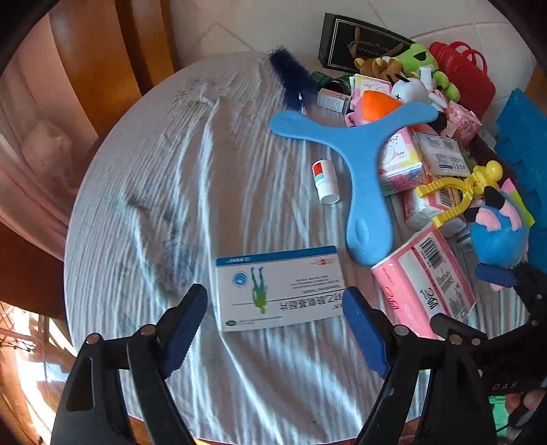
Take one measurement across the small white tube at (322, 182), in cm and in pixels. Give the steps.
True span ≈ 2.8 cm
Opposite edges: (314, 184), (337, 179)
Span in the image = sqrt((337 - 314)^2 + (184 - 179)^2) = 24 px
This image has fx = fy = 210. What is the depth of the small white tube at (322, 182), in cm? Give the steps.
Distance from the camera = focal length * true span / span in the image = 210 * 2.8 / 24 = 24.5 cm
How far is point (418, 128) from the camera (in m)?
0.231
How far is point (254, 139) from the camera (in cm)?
28.8
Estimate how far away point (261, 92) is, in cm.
35.5
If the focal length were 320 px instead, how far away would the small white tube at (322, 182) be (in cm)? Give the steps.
Distance from the camera = focal length * true span / span in the image = 320 * 2.8 / 24 = 37.3 cm
